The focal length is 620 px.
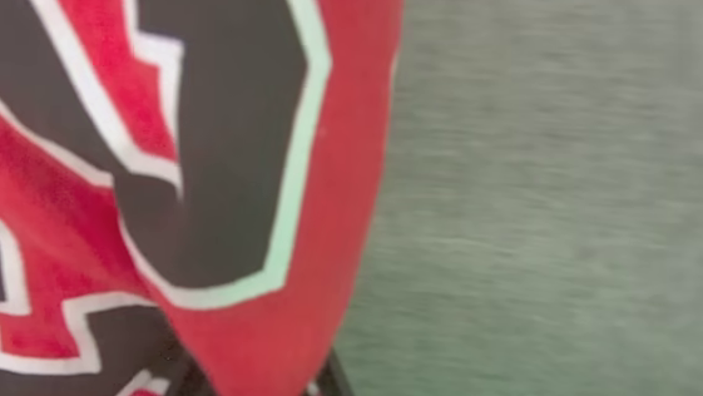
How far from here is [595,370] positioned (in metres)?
0.127

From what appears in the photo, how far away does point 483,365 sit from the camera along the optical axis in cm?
12.6

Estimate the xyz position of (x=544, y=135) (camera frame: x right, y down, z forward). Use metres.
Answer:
(0.039, -0.013, 0.137)

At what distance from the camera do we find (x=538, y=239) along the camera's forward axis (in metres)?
0.132

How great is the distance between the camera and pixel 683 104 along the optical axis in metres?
0.142

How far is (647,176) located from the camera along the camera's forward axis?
0.451 feet

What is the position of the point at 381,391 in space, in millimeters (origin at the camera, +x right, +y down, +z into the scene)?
(6, 38, 124)

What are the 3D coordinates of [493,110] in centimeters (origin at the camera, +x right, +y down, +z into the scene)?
(2.9, -1.8, 13.7)

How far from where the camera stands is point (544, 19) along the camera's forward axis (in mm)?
145

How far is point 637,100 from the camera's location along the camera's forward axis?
0.142 metres

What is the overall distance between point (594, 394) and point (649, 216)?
3.8cm

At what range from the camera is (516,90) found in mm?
139

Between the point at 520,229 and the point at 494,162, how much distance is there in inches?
0.59

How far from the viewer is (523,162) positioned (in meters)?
0.135

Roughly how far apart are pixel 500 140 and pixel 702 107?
4.4 cm
